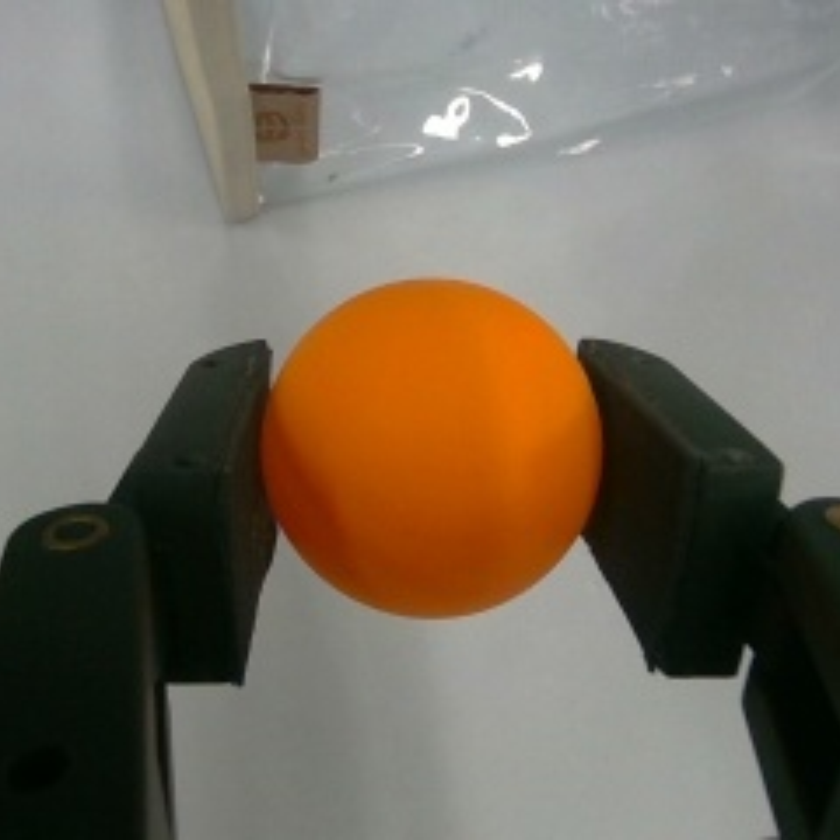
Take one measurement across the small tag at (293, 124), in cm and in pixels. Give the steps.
True span ≈ 1.6 cm
Edge pixels: (257, 124), (316, 124)
Span in the image = 316 - 257 = 59 px
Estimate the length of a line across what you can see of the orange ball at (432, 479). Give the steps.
True span ≈ 4.2 cm
Edge pixels: (432, 281), (432, 614)
Span in the image = 614 - 281 = 333 px
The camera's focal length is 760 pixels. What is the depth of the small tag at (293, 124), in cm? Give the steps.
Distance from the camera = focal length * true span / span in the image = 760 * 1.6 / 59 = 20.6 cm
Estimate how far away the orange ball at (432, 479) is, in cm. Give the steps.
Distance from the camera = focal length * true span / span in the image = 760 * 4.2 / 333 = 9.6 cm
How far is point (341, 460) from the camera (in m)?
0.088
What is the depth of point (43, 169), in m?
0.250
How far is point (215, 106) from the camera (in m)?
0.185
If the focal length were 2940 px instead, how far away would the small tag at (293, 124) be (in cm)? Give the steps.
Distance from the camera = focal length * true span / span in the image = 2940 * 1.6 / 59 = 79.7 cm
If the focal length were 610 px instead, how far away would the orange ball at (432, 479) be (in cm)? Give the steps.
Distance from the camera = focal length * true span / span in the image = 610 * 4.2 / 333 = 7.7 cm
